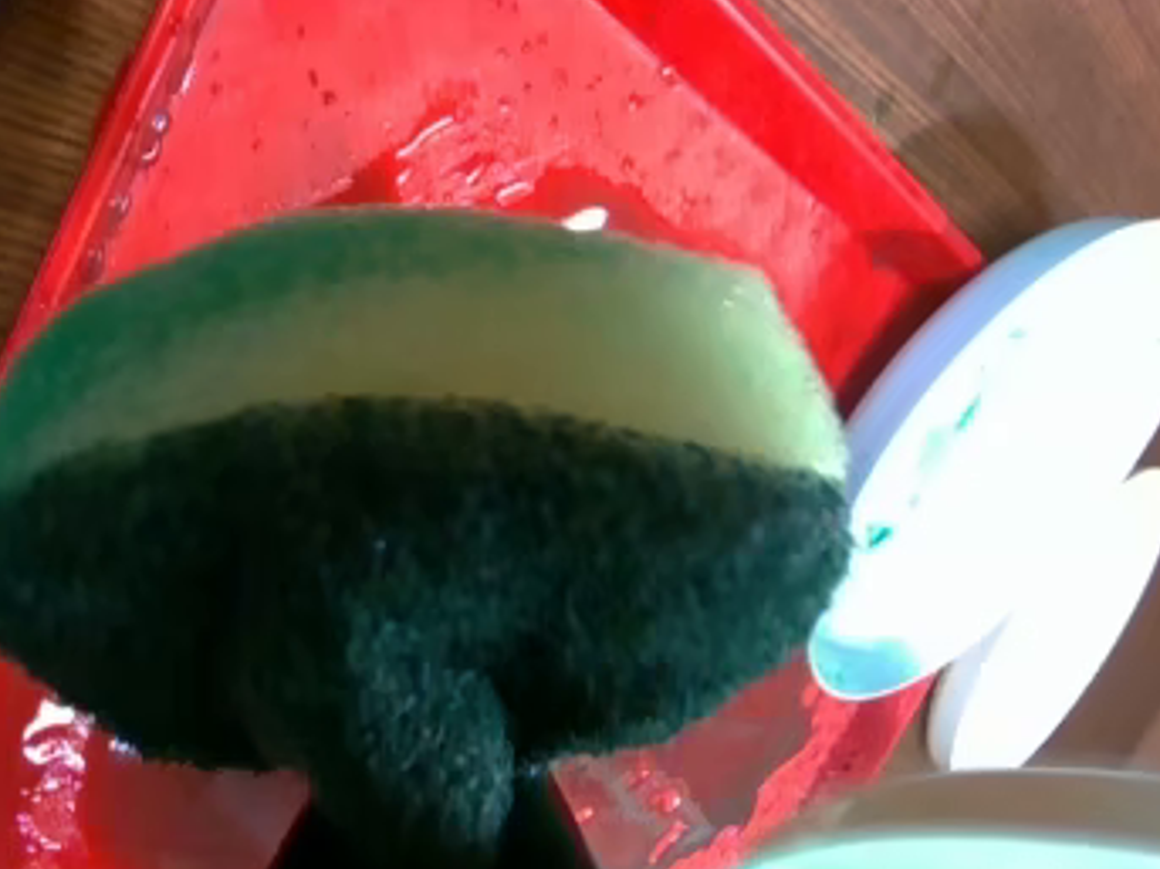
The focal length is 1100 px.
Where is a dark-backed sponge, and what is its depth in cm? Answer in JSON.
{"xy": [407, 525], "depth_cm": 7.0}
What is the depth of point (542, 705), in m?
0.08
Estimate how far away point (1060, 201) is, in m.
0.37
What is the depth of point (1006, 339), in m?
0.34
